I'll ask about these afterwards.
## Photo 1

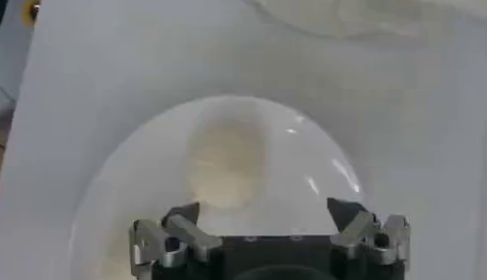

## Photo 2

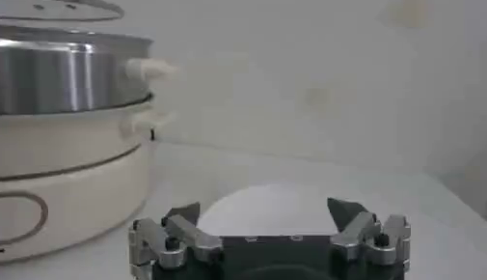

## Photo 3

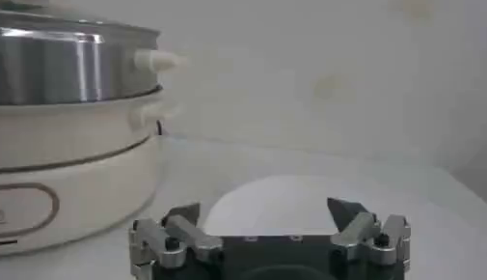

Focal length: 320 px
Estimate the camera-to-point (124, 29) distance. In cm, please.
31.9
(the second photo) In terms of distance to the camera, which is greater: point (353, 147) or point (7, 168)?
point (353, 147)
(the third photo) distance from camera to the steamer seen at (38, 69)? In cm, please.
26.7
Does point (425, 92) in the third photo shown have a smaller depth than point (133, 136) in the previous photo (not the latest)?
no
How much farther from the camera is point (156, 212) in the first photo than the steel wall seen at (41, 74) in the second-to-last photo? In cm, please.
4.2
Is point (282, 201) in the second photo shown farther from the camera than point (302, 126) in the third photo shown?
no
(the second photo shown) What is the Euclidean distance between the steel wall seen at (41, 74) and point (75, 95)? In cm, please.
3.3
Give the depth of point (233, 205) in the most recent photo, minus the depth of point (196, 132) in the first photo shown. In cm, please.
7.1
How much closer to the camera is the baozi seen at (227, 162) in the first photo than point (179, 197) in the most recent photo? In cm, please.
11.7
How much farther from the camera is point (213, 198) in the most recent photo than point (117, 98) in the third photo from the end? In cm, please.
13.8
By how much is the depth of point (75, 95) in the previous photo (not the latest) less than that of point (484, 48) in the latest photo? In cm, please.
28.9
